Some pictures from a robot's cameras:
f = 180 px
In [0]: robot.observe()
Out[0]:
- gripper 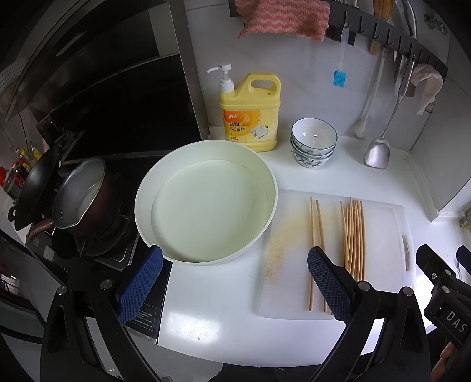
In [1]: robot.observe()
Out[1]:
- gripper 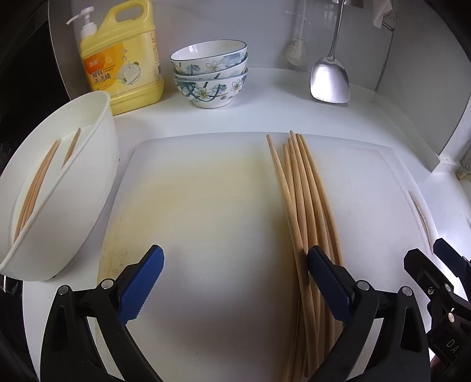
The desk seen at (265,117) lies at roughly 24.8 cm from the camera.
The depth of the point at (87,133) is 20.1 cm.
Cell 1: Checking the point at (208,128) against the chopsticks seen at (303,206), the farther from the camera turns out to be the point at (208,128).
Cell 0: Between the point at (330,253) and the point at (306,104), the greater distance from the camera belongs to the point at (306,104).
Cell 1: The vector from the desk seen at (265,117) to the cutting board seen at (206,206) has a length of 17.5 cm.
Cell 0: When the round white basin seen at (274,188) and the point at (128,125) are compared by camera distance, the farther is the point at (128,125).
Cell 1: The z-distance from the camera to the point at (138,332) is 8.7 cm.
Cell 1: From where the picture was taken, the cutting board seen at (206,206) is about 14.6 cm away.
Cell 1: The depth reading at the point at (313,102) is 29.4 cm.
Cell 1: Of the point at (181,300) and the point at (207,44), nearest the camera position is the point at (181,300).
